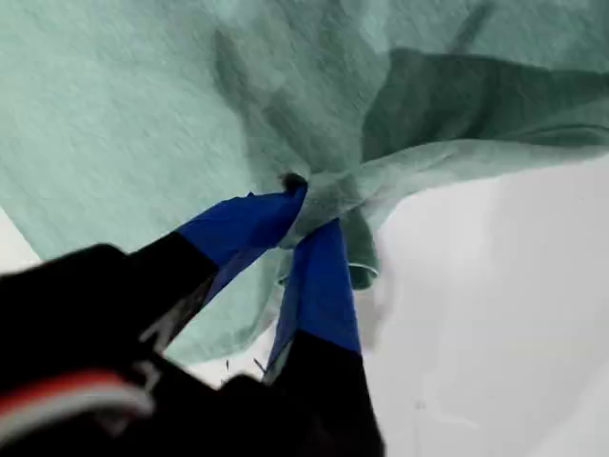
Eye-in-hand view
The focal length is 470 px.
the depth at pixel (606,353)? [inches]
Estimated at 9.2 inches.
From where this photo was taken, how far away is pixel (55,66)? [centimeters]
26.0 centimeters, roughly.
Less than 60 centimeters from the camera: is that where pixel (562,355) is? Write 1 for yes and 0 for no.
1
